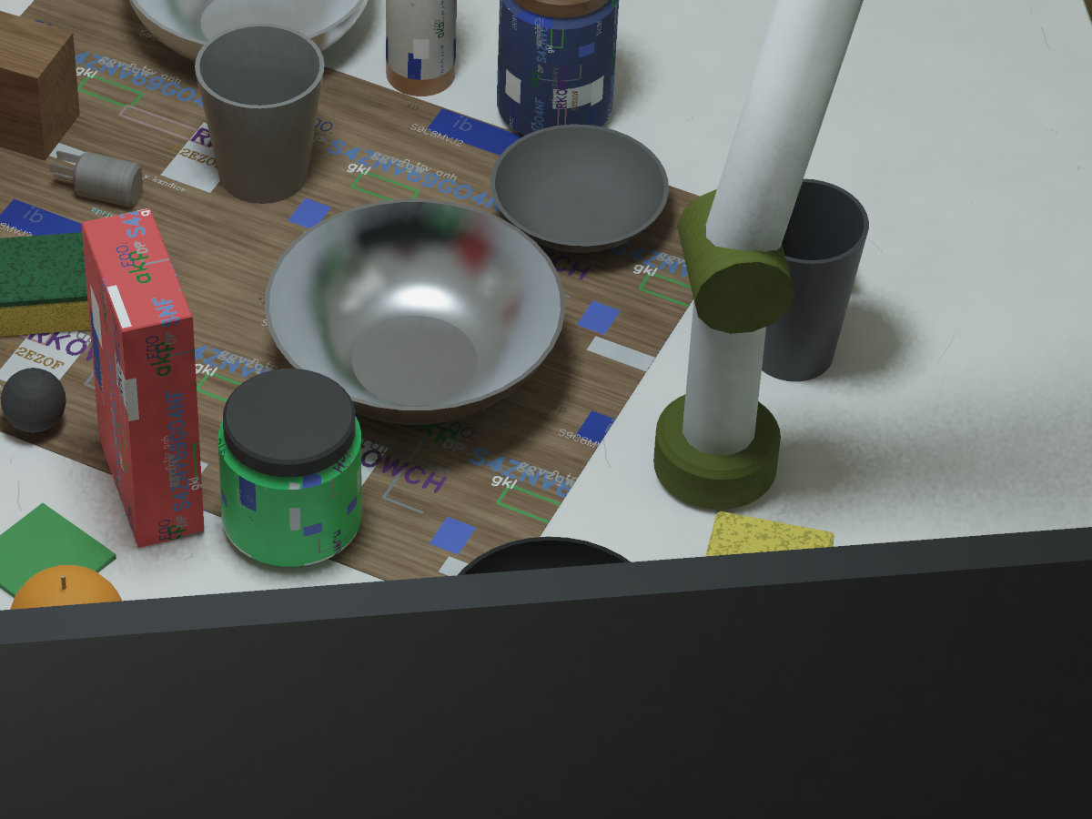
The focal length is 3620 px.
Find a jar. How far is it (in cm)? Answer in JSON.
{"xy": [290, 468], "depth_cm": 210.0}
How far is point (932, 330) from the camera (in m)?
2.322
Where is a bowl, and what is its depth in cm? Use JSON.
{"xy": [416, 308], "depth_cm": 231.3}
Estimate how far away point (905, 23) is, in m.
2.531
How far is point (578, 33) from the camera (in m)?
2.358
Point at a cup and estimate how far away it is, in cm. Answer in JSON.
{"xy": [816, 280], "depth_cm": 220.9}
